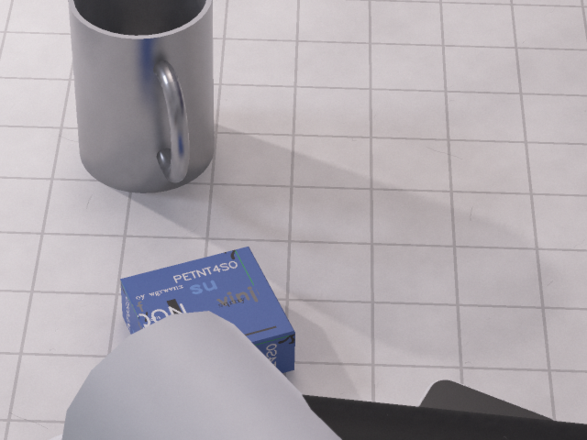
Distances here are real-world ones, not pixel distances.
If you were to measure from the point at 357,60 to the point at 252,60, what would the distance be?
6.5cm

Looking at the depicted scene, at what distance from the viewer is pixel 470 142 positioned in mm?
1119

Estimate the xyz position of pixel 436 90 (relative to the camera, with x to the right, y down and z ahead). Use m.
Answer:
(0.088, -0.080, 1.155)

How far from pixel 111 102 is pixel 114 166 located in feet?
0.155

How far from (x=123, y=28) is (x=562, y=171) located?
27.0 centimetres

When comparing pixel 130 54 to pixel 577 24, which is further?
pixel 577 24

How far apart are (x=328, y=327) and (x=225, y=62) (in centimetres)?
23.6

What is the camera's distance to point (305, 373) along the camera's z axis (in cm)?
97.9

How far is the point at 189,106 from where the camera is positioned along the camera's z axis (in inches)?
41.35

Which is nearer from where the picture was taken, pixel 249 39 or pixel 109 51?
pixel 109 51

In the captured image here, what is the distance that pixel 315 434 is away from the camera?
563mm

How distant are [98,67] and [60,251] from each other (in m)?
0.105

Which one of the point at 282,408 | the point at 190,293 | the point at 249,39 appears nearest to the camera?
the point at 282,408

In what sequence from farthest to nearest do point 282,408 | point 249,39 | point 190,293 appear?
point 249,39 → point 190,293 → point 282,408

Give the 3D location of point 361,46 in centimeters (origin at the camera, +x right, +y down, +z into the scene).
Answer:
(4.3, -11.0, 118.6)

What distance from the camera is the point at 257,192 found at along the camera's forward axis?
108.3 centimetres

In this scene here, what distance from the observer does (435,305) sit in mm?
1018

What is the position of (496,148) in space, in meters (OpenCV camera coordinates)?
(0.121, -0.042, 1.115)

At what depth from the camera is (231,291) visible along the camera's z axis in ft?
3.216

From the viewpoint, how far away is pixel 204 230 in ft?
3.471

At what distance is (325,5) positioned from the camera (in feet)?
3.994

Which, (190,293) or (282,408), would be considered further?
(190,293)

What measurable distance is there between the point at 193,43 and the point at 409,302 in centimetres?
18.4
